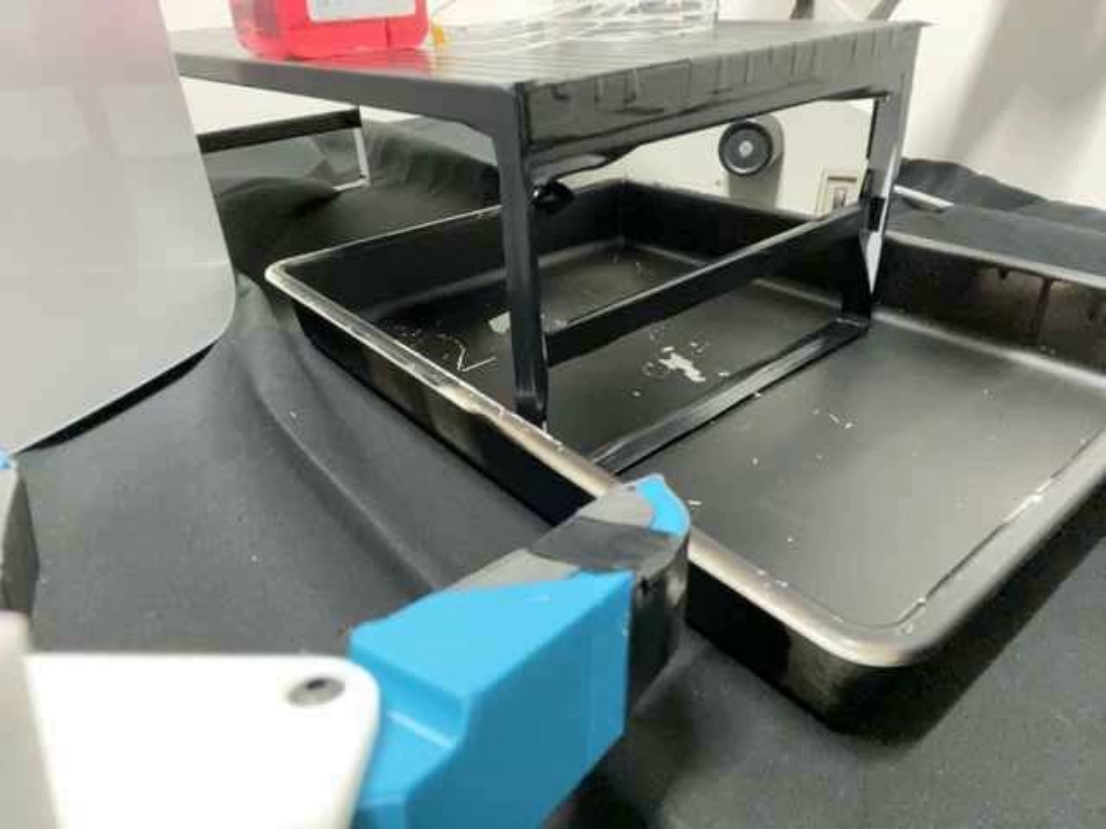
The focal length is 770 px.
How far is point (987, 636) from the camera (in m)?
0.243
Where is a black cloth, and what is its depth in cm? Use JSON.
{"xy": [251, 505], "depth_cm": 31.8}
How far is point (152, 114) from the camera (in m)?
0.377
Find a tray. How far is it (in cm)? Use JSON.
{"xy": [866, 499], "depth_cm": 30.3}
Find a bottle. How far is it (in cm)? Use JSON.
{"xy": [294, 35], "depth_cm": 34.4}
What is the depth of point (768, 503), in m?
0.304
